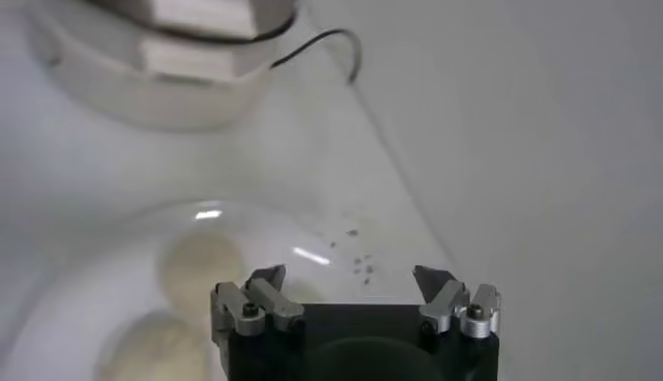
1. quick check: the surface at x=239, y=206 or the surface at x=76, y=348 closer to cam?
The surface at x=76, y=348 sits closer.
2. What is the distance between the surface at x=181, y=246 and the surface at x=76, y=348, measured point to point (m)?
Just about 0.11 meters.
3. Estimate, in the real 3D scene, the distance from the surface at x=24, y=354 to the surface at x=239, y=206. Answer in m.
They're about 0.21 meters apart.
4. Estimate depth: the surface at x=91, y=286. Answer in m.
It's about 0.29 meters away.
